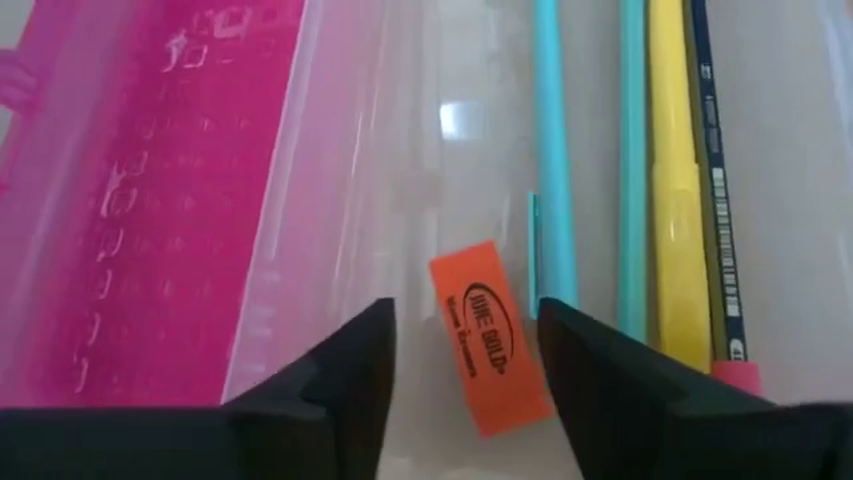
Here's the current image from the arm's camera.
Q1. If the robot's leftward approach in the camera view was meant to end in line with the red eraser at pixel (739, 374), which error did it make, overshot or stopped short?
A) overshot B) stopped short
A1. A)

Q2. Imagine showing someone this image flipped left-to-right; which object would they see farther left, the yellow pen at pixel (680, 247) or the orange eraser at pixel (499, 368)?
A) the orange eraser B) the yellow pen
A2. B)

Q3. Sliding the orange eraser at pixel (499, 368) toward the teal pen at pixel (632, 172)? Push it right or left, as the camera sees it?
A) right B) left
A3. A)

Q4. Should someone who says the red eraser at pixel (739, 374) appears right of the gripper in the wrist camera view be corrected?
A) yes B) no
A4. B)

